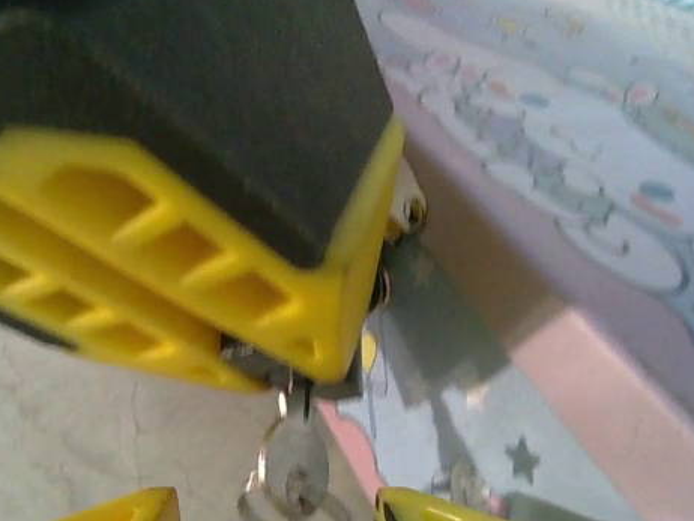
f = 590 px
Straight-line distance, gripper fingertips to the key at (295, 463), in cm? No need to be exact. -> 1 centimetre from the fingertips.
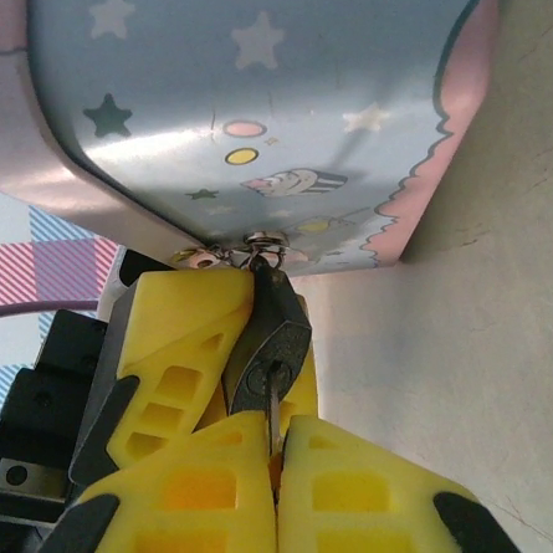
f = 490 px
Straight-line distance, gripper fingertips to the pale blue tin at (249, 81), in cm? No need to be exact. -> 6 centimetres from the fingertips.
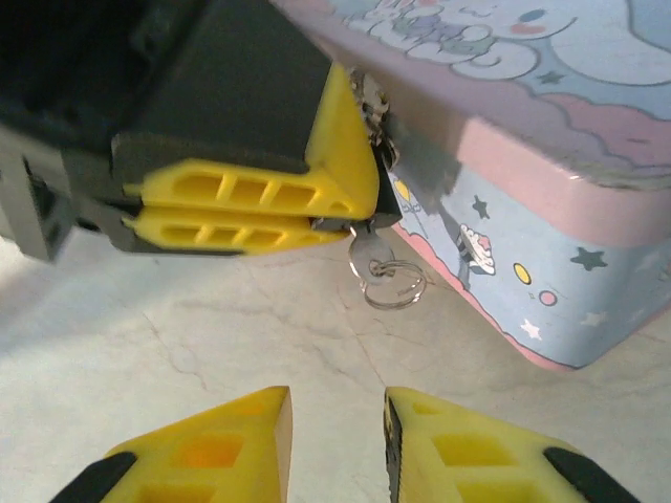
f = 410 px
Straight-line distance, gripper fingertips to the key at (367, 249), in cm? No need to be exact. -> 5 centimetres from the fingertips.
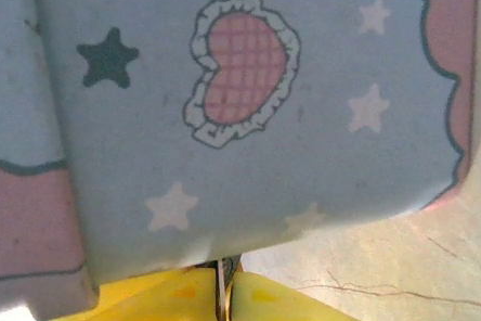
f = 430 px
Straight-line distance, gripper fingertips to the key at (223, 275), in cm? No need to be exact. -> 1 centimetre from the fingertips.
